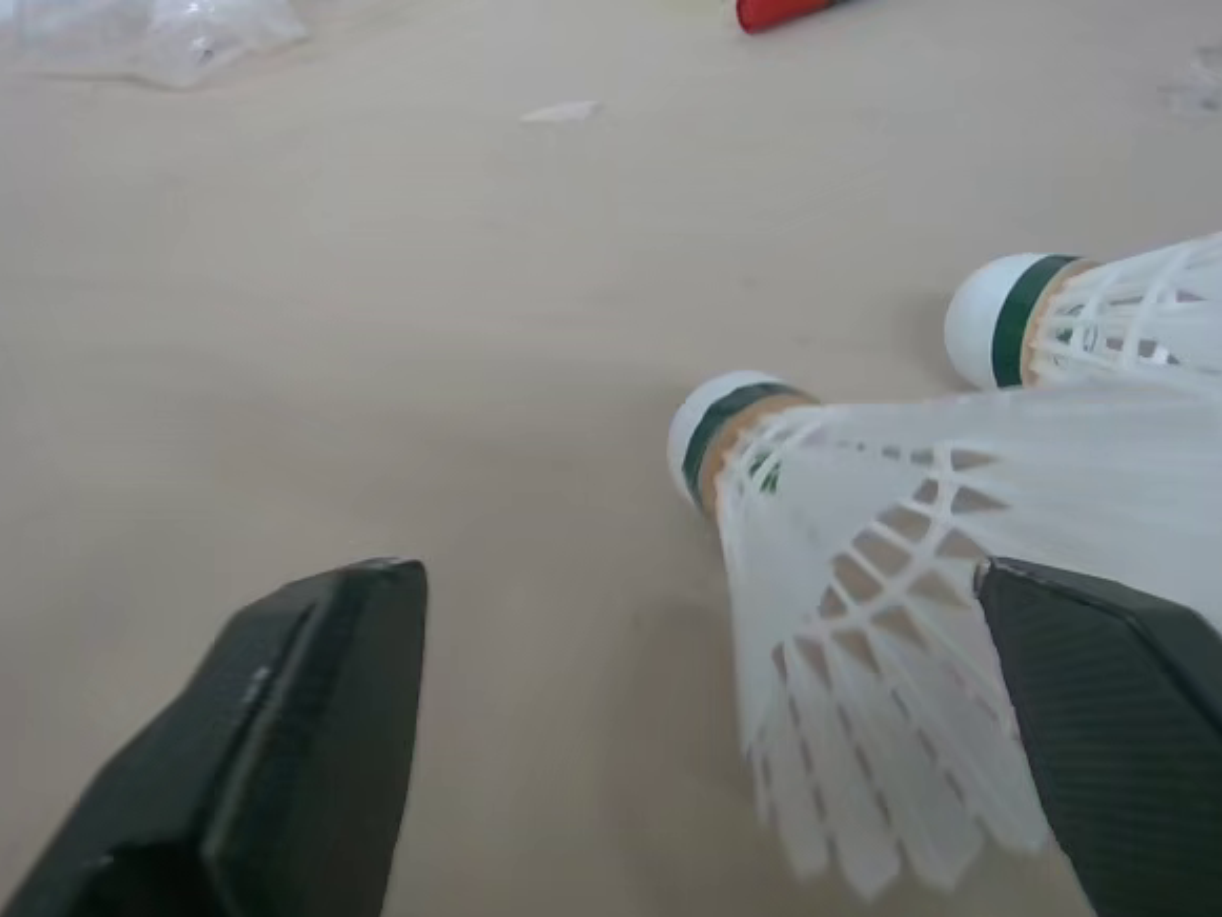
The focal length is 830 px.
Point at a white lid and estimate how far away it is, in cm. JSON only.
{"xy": [976, 306], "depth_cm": 17.2}
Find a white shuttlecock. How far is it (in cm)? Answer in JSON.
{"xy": [863, 720], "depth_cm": 12.0}
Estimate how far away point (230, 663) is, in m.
0.067
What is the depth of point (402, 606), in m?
0.087
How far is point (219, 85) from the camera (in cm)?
44.3
